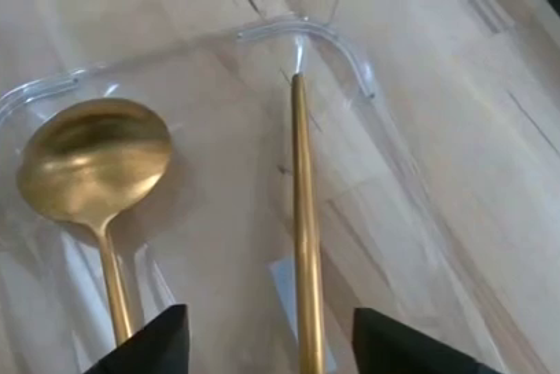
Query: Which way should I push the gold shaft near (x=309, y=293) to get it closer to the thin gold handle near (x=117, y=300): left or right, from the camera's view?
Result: left
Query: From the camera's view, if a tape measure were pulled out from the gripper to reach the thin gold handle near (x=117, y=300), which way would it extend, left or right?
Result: left
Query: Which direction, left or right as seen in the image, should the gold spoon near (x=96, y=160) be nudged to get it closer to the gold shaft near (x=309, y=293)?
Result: right
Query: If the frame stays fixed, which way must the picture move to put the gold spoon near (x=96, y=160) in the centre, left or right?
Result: right
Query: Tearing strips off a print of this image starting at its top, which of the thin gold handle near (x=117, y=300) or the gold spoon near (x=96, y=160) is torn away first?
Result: the gold spoon
